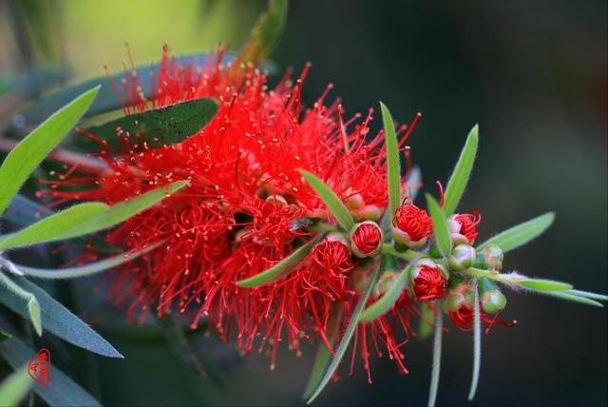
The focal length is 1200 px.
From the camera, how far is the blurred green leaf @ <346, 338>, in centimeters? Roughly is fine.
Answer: ~29 cm
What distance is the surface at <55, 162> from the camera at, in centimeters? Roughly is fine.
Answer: ~36 cm
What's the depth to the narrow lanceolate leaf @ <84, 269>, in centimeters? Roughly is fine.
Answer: ~32 cm
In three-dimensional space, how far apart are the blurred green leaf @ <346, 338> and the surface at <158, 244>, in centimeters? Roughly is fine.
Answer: ~7 cm
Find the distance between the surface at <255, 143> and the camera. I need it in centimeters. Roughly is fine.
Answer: ~33 cm
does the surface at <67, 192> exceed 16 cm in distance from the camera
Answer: Yes
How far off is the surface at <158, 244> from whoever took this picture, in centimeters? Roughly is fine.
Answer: ~33 cm
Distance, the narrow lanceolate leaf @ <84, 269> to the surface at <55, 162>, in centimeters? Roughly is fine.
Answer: ~5 cm
